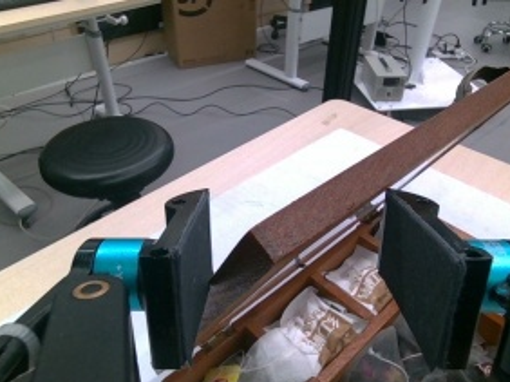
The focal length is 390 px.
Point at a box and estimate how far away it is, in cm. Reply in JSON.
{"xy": [210, 31], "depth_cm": 235.2}
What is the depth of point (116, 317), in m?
0.062
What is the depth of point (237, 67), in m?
2.482
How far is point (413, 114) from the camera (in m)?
1.928
